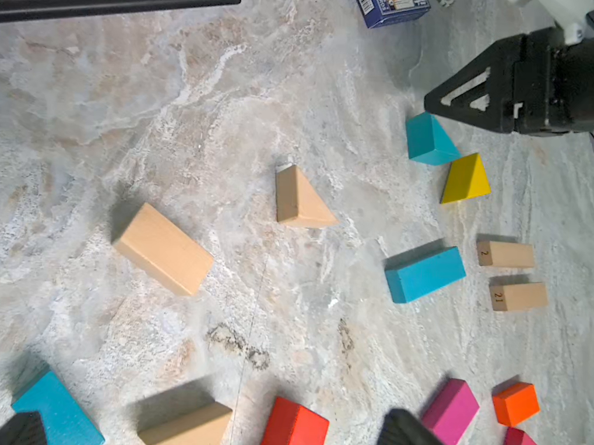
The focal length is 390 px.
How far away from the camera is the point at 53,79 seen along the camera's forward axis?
23.5 cm

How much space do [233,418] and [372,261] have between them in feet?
0.586

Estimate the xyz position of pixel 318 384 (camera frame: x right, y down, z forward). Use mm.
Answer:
(13, 119, 326)

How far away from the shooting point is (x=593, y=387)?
55.4cm

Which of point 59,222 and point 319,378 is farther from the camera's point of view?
point 319,378

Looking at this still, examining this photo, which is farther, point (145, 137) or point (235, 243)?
point (235, 243)

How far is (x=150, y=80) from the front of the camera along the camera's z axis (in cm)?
27.7

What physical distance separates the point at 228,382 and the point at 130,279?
0.099 m

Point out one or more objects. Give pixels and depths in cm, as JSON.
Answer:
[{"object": "yellow wedge", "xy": [465, 179], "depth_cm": 44.5}]

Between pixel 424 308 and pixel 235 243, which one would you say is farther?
pixel 424 308

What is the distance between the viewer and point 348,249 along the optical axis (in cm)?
36.6

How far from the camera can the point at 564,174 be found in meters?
0.608

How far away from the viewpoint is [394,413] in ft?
0.324

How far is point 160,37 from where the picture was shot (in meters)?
0.287

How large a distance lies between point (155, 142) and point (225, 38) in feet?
0.372

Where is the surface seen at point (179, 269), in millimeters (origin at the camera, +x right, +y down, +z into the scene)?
(-76, 29, 241)

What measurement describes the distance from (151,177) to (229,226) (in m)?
0.070

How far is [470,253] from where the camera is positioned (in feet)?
1.526
